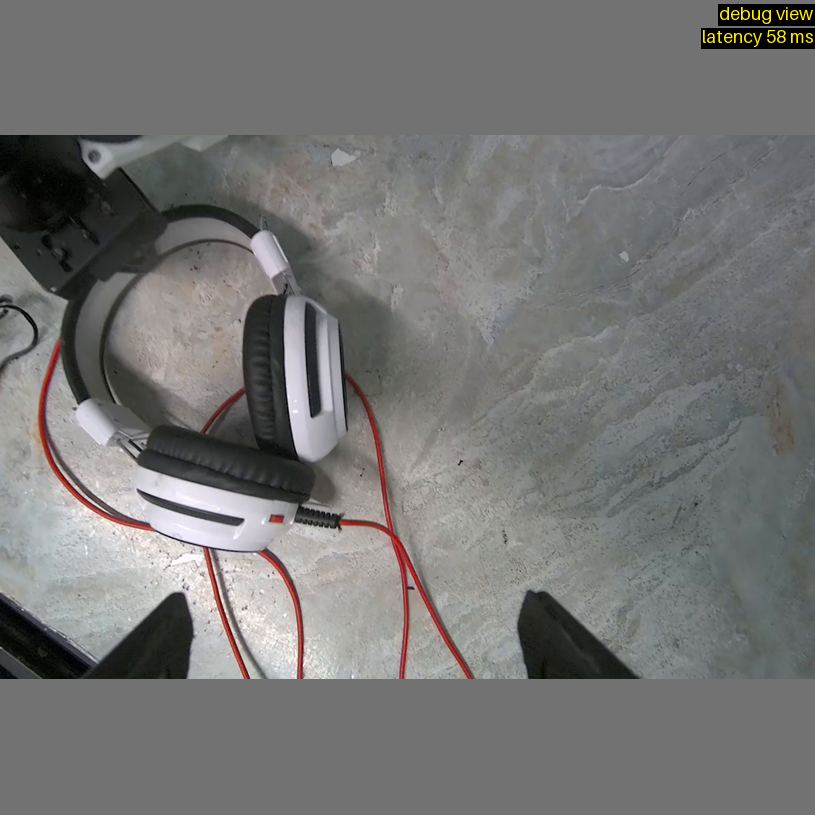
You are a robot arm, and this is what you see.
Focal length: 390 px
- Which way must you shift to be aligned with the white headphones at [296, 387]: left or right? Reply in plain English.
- For the white headphones at [296, 387], it's left.
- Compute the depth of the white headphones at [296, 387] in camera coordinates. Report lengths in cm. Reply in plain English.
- The camera is 21.1cm from the white headphones at [296, 387].
